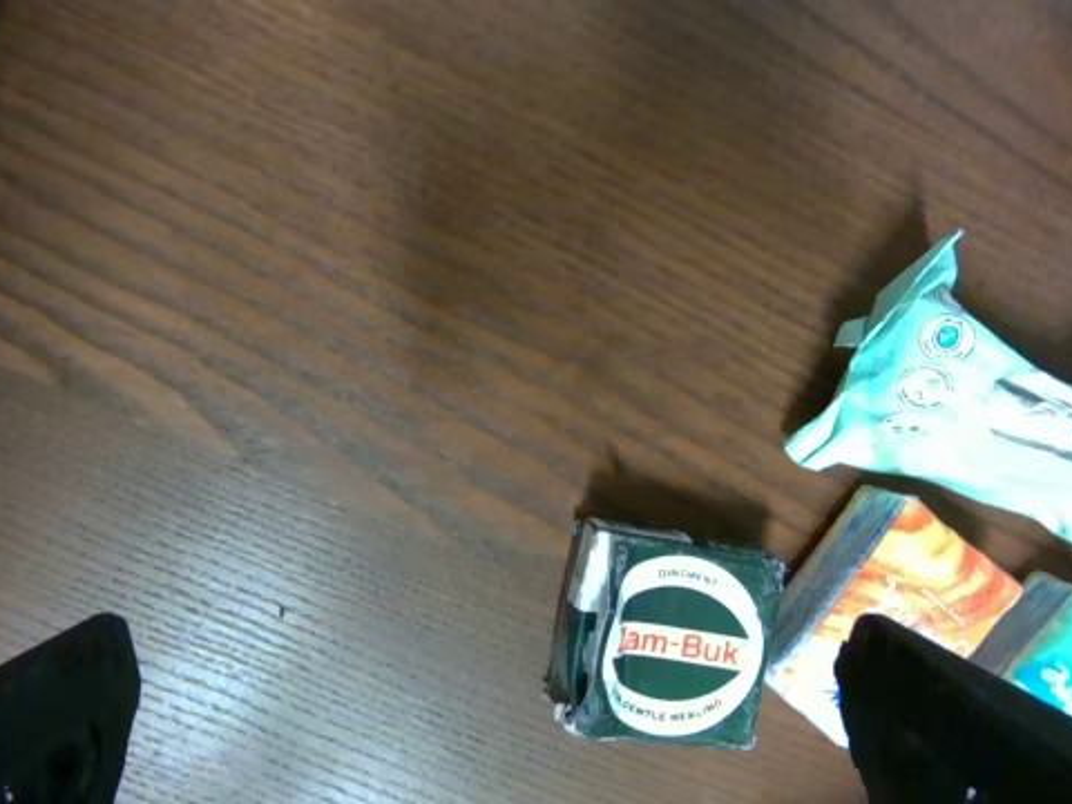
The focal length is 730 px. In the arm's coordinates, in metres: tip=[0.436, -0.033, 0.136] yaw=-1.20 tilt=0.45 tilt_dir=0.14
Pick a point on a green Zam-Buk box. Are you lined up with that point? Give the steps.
Green Zam-Buk box: at (666, 615)
Where the gripper would land: (430, 497)
Offset right in the picture ≈ 0.069 m
Offset up in the picture ≈ -0.031 m
Picture right, in the arm's axes = (cos(yaw), sin(yaw)) = (cos(-1.20), sin(-1.20)) = (0.362, -0.932)
Picture up, in the arm's axes = (-sin(yaw), cos(yaw)) = (0.932, 0.362)
Move = offset right · picture right + offset up · picture up = 0.069 · (0.362, -0.932) + (-0.031) · (0.932, 0.362) = (-0.004, -0.076) m
Goal = tip + move = (0.436, -0.033) + (-0.004, -0.076) = (0.432, -0.109) m
Length of the move = √((-0.004)² + (-0.076)²) = 0.076 m
Lined up (within 0.02 m)? 0.076 ≥ 0.02, so no
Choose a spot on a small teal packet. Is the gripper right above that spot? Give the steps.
Small teal packet: at (950, 414)
Where the gripper would land: (430, 497)
Offset right in the picture ≈ 0.151 m
Offset up in the picture ≈ 0.029 m
Picture right, in the arm's axes = (cos(yaw), sin(yaw)) = (cos(-1.20), sin(-1.20)) = (0.362, -0.932)
Picture up, in the arm's axes = (-sin(yaw), cos(yaw)) = (0.932, 0.362)
Move = offset right · picture right + offset up · picture up = 0.151 · (0.362, -0.932) + 0.029 · (0.932, 0.362) = (0.082, -0.130) m
Goal = tip + move = (0.436, -0.033) + (0.082, -0.130) = (0.518, -0.163) m
Length of the move = √(0.082² + (-0.130)²) = 0.154 m
Lined up (within 0.02 m)? 0.154 ≥ 0.02, so no
